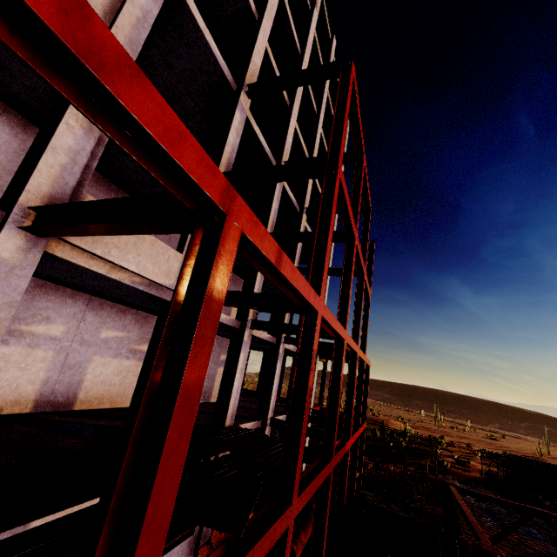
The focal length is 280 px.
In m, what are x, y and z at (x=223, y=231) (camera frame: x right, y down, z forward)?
(-0.55, -0.47, 2.79)

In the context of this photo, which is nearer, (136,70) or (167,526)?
(136,70)

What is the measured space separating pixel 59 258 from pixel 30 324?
173 inches

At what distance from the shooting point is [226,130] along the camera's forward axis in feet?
31.5

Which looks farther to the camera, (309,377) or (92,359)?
(92,359)

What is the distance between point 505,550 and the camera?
532 inches

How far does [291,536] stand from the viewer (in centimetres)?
521

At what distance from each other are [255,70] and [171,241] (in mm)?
7858

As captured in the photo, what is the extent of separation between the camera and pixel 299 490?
6.24 meters

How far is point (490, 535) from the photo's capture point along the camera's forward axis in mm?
14812

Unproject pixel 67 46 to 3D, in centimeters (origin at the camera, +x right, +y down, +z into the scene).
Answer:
(-110, -121, 145)

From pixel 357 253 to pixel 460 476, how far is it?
2701cm

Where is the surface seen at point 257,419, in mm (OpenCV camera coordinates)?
(-1047, 6900, 13672)

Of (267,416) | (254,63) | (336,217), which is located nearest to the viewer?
(254,63)

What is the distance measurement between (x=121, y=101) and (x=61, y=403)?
10.6m

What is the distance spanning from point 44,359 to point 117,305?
8.83 feet

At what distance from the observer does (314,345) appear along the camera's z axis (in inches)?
241

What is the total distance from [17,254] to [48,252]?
2.28ft

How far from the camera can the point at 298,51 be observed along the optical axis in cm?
1598

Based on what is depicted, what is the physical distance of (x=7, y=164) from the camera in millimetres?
7406

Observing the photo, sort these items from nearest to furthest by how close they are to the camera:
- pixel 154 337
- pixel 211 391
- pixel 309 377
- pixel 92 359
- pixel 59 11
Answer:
pixel 59 11 → pixel 309 377 → pixel 154 337 → pixel 92 359 → pixel 211 391

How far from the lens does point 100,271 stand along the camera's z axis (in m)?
5.93

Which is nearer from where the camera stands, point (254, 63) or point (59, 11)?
point (59, 11)
